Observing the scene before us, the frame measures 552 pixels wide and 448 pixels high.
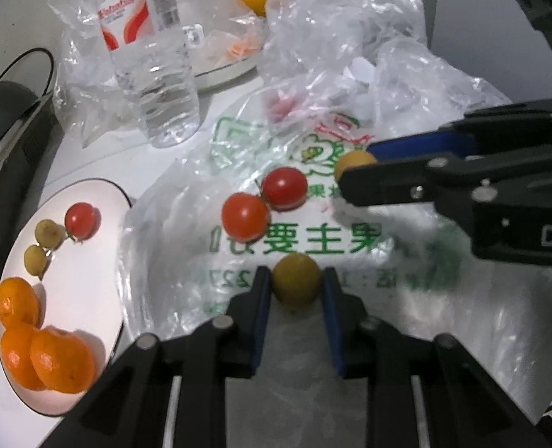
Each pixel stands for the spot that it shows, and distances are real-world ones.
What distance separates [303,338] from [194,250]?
3.07 inches

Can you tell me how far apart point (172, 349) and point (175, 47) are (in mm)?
212

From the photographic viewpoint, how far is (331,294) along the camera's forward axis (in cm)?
9.7

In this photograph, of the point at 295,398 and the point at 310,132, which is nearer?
the point at 295,398

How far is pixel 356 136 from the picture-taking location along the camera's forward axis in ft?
0.582

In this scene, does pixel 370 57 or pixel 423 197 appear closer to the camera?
pixel 423 197

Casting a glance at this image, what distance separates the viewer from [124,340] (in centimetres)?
9.3

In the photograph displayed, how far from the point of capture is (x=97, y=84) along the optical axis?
0.610ft

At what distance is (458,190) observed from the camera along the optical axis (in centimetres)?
6.0

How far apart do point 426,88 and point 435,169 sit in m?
0.154

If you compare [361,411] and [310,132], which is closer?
[361,411]

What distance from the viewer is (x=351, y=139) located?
0.180m

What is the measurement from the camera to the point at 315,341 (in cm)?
11.2

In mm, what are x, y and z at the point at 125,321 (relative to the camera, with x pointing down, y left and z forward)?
(41, 63, 86)

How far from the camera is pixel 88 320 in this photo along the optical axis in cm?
12.1

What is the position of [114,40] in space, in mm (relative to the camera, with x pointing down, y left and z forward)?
(-140, 131, 129)

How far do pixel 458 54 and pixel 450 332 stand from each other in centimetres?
55.4
